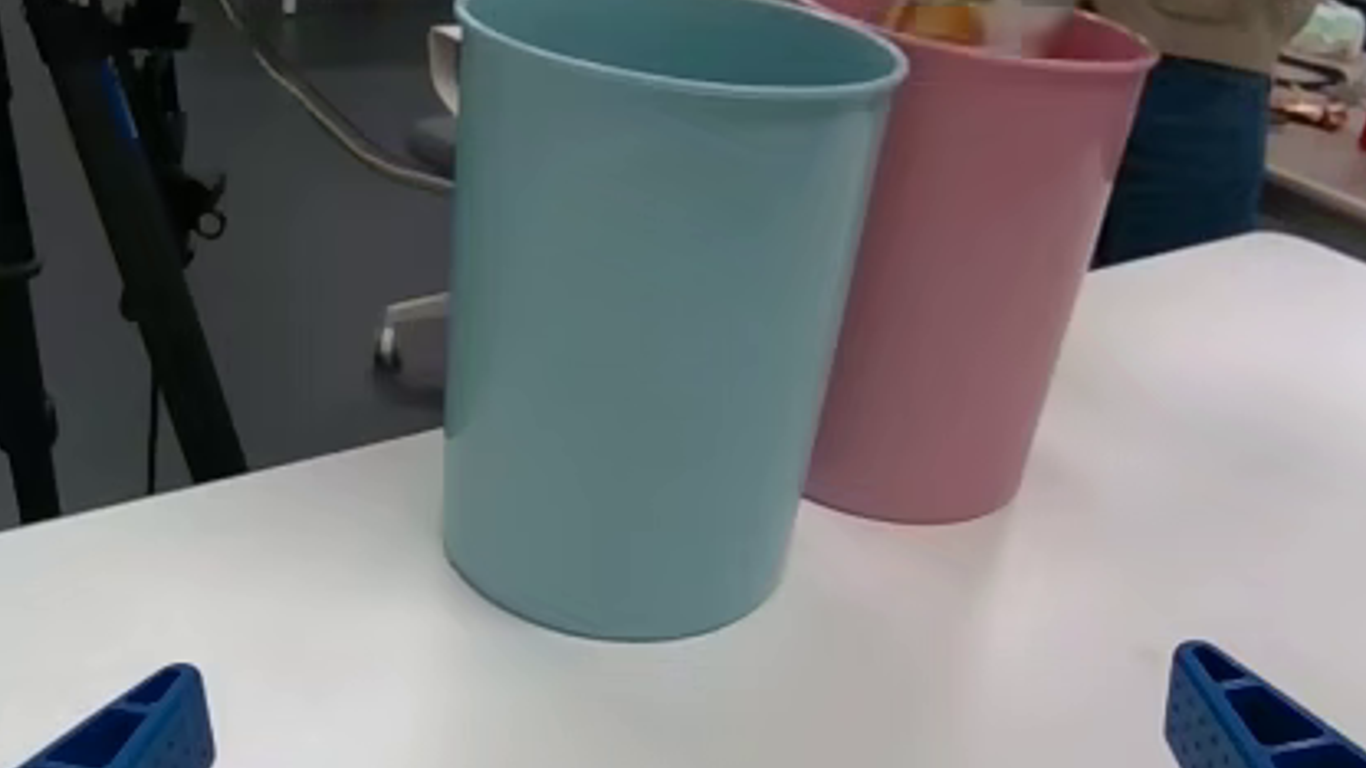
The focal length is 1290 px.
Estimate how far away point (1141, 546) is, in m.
0.566
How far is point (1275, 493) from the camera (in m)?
0.633
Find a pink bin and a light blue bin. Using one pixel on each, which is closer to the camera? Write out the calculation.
Pink bin: pixel (986, 208), depth ~ 48.2 cm
Light blue bin: pixel (655, 244), depth ~ 37.8 cm
Depths: 37.8 < 48.2
Answer: light blue bin
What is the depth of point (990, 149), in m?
0.471
